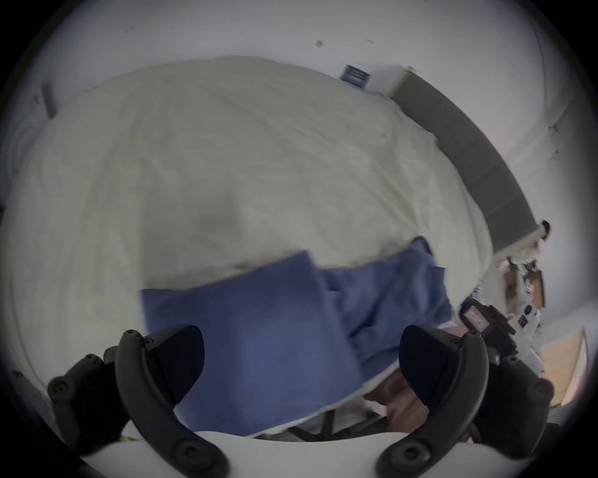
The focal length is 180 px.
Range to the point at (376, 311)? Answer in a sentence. The picture puts the point at (376, 311) at a depth of 19.9 centimetres.
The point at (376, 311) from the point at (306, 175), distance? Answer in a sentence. As the crow flies, the point at (376, 311) to the point at (306, 175) is 22.6 centimetres.
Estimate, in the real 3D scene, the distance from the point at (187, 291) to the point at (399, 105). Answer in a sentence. Going straight from the point at (187, 291) to the point at (399, 105) covers 133.8 centimetres.
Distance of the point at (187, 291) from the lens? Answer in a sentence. The point at (187, 291) appears at a camera distance of 14.3 centimetres.
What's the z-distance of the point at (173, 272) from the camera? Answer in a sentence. The distance from the camera to the point at (173, 272) is 15.6 centimetres.
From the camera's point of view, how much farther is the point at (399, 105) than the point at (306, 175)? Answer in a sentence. Behind the point at (306, 175), at a greater camera distance, sits the point at (399, 105), by 51.9 centimetres.
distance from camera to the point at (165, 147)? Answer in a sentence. From where the picture was taken, the point at (165, 147) is about 19.7 centimetres away.
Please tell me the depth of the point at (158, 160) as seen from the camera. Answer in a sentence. Seen from the camera, the point at (158, 160) lies at a depth of 18.6 centimetres.
